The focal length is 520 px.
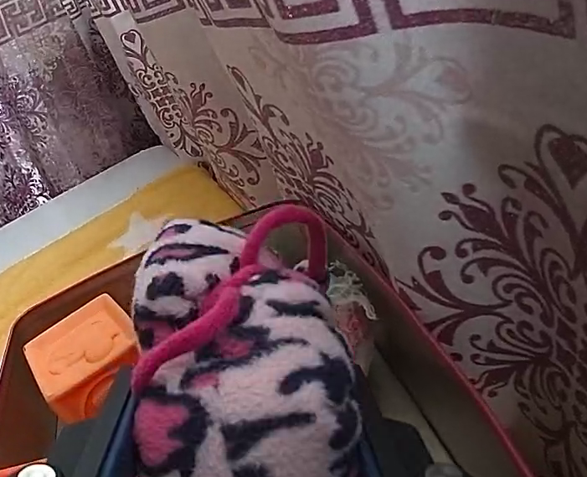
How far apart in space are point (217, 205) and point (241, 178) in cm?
9.1

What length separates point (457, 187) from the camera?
0.140 metres

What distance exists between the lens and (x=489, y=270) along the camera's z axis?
15.3cm

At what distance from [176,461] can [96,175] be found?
594 millimetres

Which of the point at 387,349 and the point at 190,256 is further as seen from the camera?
the point at 387,349

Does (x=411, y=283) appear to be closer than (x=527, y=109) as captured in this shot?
No

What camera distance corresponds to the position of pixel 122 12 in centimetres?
42.3

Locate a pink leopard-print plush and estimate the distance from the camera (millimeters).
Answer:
[240, 387], 90 millimeters

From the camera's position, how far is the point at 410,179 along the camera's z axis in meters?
0.143

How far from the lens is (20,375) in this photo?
0.767 ft

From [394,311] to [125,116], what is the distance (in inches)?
20.95

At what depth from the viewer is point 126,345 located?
214mm

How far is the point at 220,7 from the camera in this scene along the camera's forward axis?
0.576 ft

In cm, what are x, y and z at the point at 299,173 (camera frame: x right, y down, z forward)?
(0.3, -3.0, 24.0)

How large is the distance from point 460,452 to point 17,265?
0.446 m

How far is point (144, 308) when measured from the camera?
0.115 metres

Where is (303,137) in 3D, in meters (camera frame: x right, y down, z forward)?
(0.004, -0.040, 0.201)

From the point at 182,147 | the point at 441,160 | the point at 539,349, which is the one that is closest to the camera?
the point at 441,160
